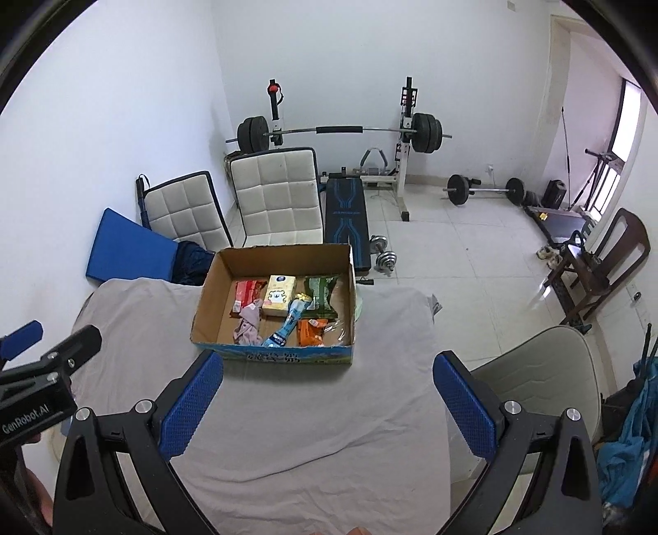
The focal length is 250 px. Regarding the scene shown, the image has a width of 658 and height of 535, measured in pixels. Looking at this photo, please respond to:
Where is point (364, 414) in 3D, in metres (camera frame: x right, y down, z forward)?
(0.082, 0.290, 0.497)

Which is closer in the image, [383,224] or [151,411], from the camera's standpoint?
[151,411]

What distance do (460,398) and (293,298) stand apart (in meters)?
0.61

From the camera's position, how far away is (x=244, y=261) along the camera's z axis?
2.293 feet

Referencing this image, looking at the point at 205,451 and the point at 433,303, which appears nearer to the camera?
the point at 205,451

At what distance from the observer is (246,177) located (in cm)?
124.1

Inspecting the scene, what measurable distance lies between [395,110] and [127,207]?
241.9 centimetres

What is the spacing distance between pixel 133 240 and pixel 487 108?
3.30 metres

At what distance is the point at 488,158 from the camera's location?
2299mm

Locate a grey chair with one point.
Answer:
[539, 371]

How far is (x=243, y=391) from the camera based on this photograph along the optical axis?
536mm

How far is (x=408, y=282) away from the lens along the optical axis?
1817 mm

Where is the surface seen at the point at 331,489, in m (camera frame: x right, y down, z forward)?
(0.008, 0.423, 0.389)

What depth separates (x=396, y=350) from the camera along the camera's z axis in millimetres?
605

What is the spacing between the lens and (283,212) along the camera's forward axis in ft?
4.61

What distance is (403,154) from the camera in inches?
82.11

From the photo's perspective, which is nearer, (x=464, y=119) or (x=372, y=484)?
(x=372, y=484)

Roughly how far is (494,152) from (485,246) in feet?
4.26
